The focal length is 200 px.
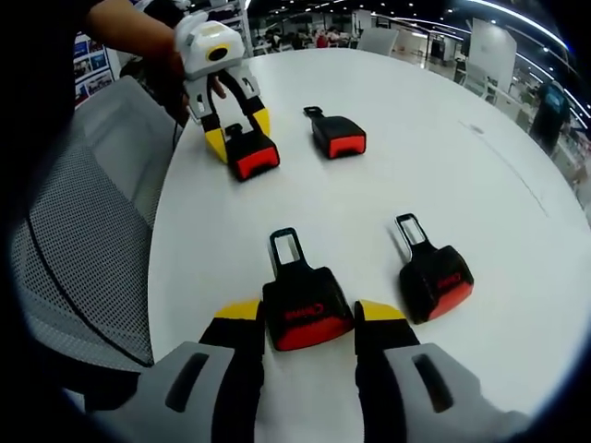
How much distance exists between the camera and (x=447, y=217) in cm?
15.7

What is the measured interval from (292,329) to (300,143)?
0.217 metres

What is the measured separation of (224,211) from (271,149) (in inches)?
3.14

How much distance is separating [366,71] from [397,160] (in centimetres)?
59.6

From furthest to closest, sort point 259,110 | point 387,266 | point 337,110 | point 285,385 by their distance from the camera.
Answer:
1. point 337,110
2. point 259,110
3. point 387,266
4. point 285,385

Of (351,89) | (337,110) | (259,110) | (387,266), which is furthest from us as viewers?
(351,89)

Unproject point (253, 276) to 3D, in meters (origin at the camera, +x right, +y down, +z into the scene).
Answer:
(-0.037, 0.044, 0.141)

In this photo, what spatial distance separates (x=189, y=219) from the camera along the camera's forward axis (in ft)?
0.591

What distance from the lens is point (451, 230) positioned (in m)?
0.148

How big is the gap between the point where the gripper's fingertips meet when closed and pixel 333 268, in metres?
0.035

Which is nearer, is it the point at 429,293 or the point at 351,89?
the point at 429,293

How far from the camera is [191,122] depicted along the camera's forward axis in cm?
35.9

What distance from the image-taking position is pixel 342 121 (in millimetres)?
221

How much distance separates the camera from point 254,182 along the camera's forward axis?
203 millimetres

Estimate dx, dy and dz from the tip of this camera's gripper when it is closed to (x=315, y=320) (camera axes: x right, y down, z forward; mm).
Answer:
(3, -5, -28)

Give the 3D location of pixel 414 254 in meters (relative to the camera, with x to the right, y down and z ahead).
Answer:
(0.081, 0.026, 0.124)

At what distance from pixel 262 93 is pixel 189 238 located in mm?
411

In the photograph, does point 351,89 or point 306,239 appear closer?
point 306,239

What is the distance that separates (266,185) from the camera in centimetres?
19.8

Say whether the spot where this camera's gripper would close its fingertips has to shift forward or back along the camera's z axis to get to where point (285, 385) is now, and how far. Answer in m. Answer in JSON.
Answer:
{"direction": "back", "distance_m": 0.034}

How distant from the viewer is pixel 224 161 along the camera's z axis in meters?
0.225

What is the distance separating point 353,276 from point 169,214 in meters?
0.202

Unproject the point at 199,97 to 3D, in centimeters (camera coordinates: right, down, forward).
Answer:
(-13.2, -15.5, 19.0)

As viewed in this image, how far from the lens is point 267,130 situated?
0.770 ft

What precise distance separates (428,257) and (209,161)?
27.3 cm

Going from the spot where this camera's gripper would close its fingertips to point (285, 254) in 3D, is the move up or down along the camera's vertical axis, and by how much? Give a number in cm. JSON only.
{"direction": "up", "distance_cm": 3.4}
